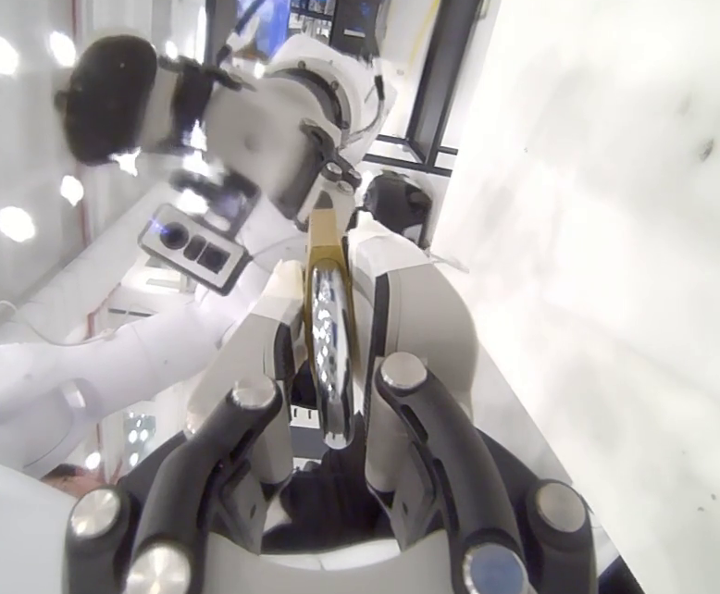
1. How big is the depth gap between the point at 124,210 and the lock near 326,328? (Unit: mm)
5193 mm
2. How big is the depth gap between the table near 684,87 and the point at 234,369? (Unit: mm)
144 mm
3. How big is the depth gap between the point at 556,177 and the point at 193,528? (Unit: mm)
290 mm
4. How big is the depth gap between the point at 98,221 and the point at 608,455? (Unit: mm)
4766 mm
5. Please tell me the depth of the point at 668,305 as seen from the camera. (Unit: mm)
241 mm
6. I need the actual distance from the lock near 326,328 to the table near 684,87, not the on-screen one. (Unit: mm)
261 mm
7. Quick check: how far is the point at 124,210 from the point at 234,369? (Unit: mm)
6049 mm
